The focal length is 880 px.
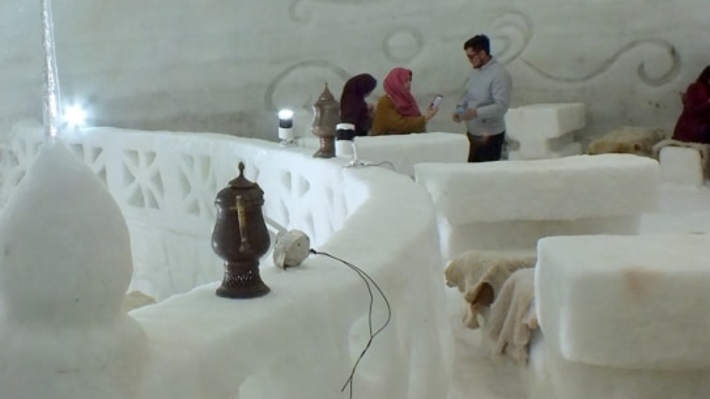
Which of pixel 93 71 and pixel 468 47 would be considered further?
pixel 93 71

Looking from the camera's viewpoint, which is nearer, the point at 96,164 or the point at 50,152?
the point at 50,152

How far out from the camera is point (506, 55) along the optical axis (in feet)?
29.0

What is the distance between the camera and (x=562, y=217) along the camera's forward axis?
14.7ft

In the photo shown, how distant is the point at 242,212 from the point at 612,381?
1559 mm

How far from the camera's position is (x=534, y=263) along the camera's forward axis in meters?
3.83

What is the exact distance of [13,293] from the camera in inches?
49.2

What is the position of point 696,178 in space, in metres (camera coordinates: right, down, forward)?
(2.75, -0.18, 7.54)

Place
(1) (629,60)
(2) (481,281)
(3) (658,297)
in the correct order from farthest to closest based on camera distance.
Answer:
(1) (629,60)
(2) (481,281)
(3) (658,297)

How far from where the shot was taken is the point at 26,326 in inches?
49.8

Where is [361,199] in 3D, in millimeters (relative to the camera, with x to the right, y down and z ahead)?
(21, -1, 3499)

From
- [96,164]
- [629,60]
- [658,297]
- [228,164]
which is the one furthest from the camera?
[629,60]

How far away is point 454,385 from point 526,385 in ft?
0.89

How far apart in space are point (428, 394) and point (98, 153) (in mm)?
5320

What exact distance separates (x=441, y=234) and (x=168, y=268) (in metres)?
2.88

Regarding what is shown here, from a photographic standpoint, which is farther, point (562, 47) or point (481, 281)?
point (562, 47)

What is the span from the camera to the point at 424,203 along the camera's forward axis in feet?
10.4

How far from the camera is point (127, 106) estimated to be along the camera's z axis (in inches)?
343

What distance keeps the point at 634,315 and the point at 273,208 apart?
2632mm

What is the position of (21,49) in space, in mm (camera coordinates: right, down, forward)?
(-3213, -1446, 8074)

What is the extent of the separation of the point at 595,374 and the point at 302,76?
20.7 feet

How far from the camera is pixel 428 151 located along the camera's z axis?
5.72 metres

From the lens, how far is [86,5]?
326 inches
